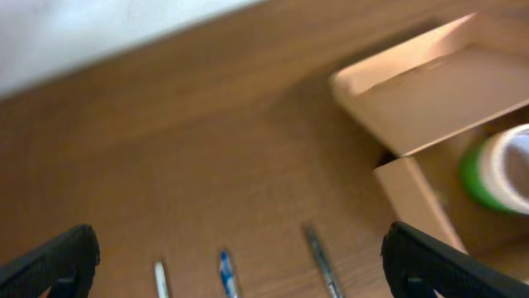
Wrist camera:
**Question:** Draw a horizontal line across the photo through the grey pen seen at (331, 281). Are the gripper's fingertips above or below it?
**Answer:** In the photo, the gripper's fingertips are above the grey pen seen at (331, 281).

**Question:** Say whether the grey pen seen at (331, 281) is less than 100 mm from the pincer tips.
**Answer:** no

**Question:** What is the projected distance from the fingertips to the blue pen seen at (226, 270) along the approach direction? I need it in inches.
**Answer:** For the fingertips to be even with the blue pen seen at (226, 270), the arm must advance 7.5 in.

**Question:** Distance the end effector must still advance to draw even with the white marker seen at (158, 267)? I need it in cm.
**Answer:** Counting only the direction the gripper points, the white marker seen at (158, 267) is ahead of the jaw tips by 20.2 cm.

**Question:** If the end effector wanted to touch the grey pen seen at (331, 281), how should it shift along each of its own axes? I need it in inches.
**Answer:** In the tool frame, the offset from the fingertips to the grey pen seen at (331, 281) is 4.2 in to the right, 9.6 in down and 6.8 in forward.

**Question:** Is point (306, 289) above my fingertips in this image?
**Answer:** No.

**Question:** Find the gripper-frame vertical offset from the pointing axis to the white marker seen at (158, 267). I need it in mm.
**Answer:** The TCP, moving up or down in the gripper's own frame to center on the white marker seen at (158, 267), needs to go 257 mm down.

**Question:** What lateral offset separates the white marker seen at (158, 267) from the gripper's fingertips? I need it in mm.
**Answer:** Relative to the jaws, the side-to-side position of the white marker seen at (158, 267) is 112 mm to the left.

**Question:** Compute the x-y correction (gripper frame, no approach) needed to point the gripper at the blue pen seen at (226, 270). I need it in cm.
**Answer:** The alignment correction needed for the blue pen seen at (226, 270) in the end effector's frame is 2.2 cm to the left and 24.9 cm down.

